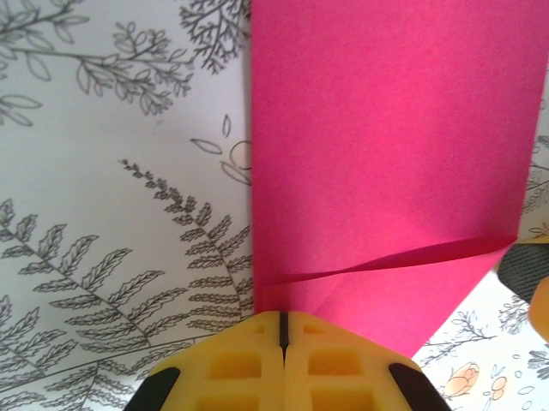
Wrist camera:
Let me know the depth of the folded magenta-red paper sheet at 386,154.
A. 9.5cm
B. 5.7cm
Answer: A. 9.5cm
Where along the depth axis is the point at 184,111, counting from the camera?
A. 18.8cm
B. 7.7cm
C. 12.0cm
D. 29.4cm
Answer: B. 7.7cm
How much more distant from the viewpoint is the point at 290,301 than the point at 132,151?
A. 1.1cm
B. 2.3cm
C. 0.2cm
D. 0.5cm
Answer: B. 2.3cm
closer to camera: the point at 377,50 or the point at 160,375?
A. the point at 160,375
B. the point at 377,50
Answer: A. the point at 160,375
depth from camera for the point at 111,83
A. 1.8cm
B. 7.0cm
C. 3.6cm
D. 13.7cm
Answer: B. 7.0cm
